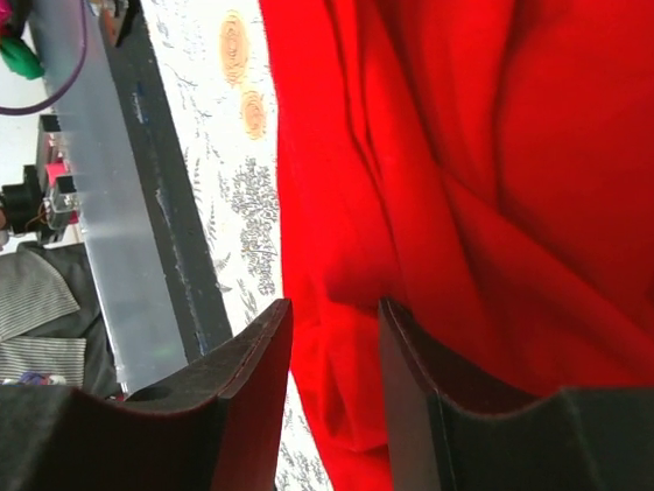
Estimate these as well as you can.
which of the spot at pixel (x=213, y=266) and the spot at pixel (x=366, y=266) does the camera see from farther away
spot at pixel (x=213, y=266)
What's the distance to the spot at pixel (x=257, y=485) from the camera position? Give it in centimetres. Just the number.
8.8
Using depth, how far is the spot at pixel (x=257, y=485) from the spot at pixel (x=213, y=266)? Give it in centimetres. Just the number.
27.2
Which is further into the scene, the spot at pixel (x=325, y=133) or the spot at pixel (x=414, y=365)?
spot at pixel (x=325, y=133)
